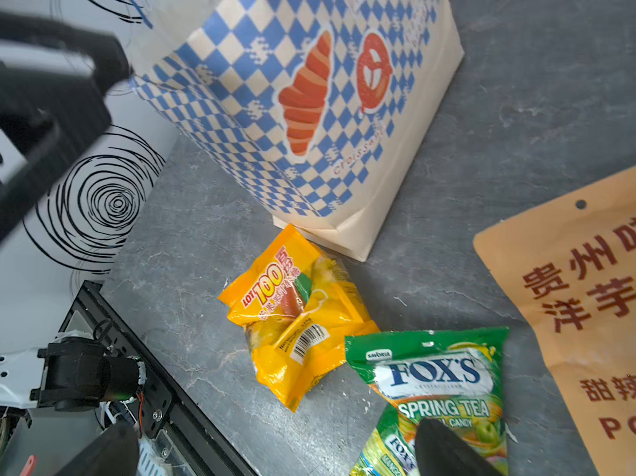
How far does the TCP still need to travel forward to reach the level of the green pack at [430, 405]? Roughly is fine.
Depth-wise, along the approach, the green pack at [430, 405] lies in front of the fingers by 99 mm.
How far does the TCP still need to travel forward to reach the level of the orange-tan pouch at [619, 323]? Roughly is fine.
Depth-wise, along the approach, the orange-tan pouch at [619, 323] lies in front of the fingers by 114 mm.
Which side would I find the green pack at [430, 405] on relative to my fingers, left or right?
Horizontally, the green pack at [430, 405] is offset from the gripper to the right.
does the gripper need to shift right to line up with the orange-tan pouch at [619, 323]
True or false?
True
